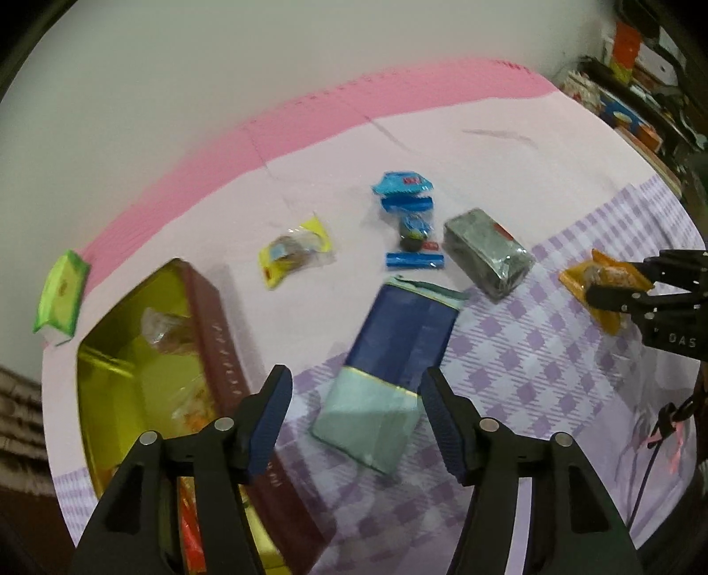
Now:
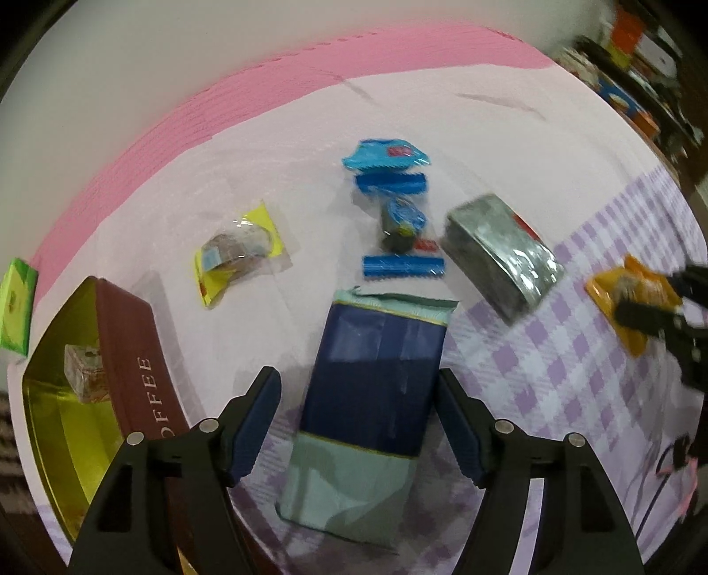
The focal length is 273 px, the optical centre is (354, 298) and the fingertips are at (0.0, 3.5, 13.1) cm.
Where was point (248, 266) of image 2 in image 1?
[303, 260]
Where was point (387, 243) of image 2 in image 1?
[403, 244]
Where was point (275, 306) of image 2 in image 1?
[323, 287]
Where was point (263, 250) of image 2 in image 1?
[316, 248]
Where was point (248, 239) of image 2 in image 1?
[304, 240]
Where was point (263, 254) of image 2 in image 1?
[315, 251]
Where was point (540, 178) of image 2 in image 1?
[526, 196]
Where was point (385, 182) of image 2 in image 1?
[402, 202]
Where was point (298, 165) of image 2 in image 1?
[338, 188]
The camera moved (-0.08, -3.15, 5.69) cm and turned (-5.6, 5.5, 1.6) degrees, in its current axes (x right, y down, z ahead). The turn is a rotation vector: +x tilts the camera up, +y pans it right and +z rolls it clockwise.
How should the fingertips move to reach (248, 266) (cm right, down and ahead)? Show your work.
Same point in image 1: (303, 260)
Lens distortion: small
With the camera's turn undone = (303, 260) rotated by (5.6, -5.5, -1.6) degrees = (273, 233)
Disparity in y = 233 - 266 = -33 px
Pixels from centre = 233 - 298 = -65 px
Depth = (focal length * move down - pixels from centre * move ahead) / disparity = (273 * (-3.15) - (-65) * 5.69) / (-33) = (-859.95 - (-369.85)) / (-33) = -490.1 / (-33) = 14.9 cm
Right of the camera ≈ -6.1 cm
Down from the camera ≈ -1.8 cm
From the fingertips = (right, down, depth) - fingertips = (-6.1, -1.8, 14.9) - (0.0, 3.5, 13.1) = (-6.1, -5.3, 1.8) cm
Between the fingers? no
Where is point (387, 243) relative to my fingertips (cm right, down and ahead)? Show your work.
Same point in image 1: (403, 244)
Lens distortion: small
With the camera's turn undone = (403, 244) rotated by (5.6, -5.5, -1.6) degrees = (375, 215)
Disparity in y = 215 - 243 = -28 px
Pixels from centre = 215 - 298 = -83 px
Depth = (focal length * move down - pixels from centre * move ahead) / disparity = (273 * (-3.15) - (-83) * 5.69) / (-28) = (-859.95 - (-472.27)) / (-28) = -387.68 / (-28) = 13.8 cm
Right of the camera = (x - centre x) * depth / focal length = (387 - 354) * 13.8 / 273 = 1.7 cm
Down from the camera = (y - centre y) * depth / focal length = (243 - 298) * 13.8 / 273 = -2.8 cm
From the fingertips = (right, down, depth) - fingertips = (1.7, -2.8, 13.8) - (0.0, 3.5, 13.1) = (1.7, -6.3, 0.7) cm
Between the fingers? no
